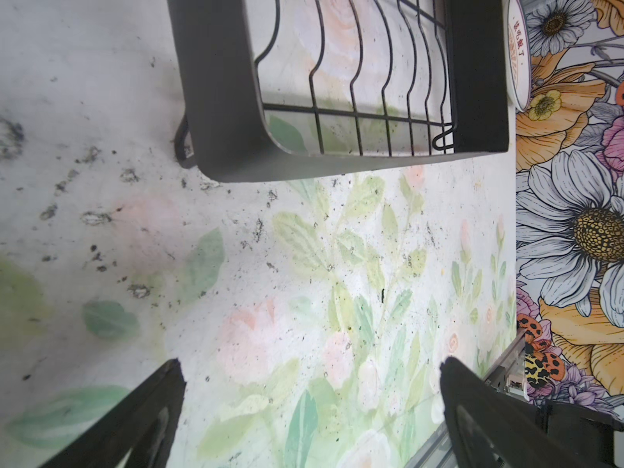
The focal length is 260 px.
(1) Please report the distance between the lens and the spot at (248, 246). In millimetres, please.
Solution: about 147 millimetres
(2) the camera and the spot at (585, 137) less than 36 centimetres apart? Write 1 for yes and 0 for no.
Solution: 0
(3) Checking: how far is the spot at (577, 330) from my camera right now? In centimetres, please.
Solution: about 56 centimetres
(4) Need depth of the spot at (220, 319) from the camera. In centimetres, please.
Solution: about 14 centimetres
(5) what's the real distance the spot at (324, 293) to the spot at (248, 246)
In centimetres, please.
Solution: about 7 centimetres
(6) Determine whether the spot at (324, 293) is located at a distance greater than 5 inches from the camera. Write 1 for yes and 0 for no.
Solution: 1
